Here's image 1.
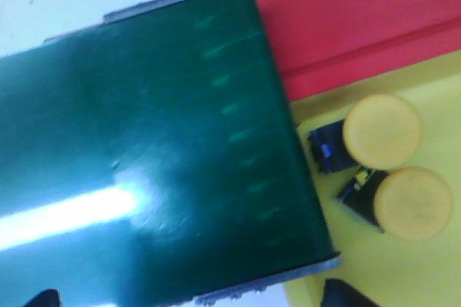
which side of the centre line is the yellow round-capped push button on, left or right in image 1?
right
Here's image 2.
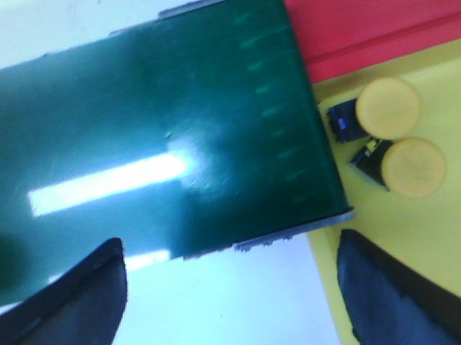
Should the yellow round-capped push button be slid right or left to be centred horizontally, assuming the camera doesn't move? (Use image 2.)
left
